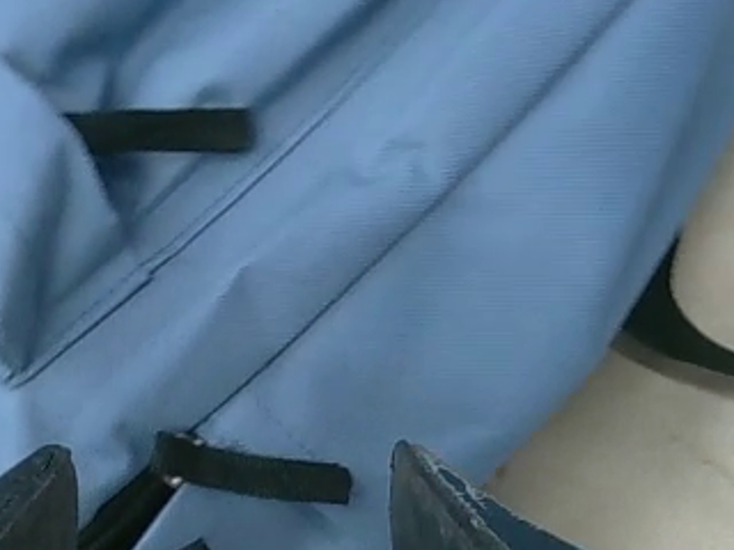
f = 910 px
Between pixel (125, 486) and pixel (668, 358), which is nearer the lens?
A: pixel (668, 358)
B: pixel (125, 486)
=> B
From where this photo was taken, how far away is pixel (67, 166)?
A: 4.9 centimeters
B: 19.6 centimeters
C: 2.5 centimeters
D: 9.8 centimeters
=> B
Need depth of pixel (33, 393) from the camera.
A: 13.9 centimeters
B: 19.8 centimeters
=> B
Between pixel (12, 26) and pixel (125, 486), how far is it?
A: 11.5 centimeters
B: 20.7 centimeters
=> A
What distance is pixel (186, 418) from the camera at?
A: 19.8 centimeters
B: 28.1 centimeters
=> A
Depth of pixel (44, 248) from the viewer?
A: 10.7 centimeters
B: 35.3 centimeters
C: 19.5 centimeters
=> C
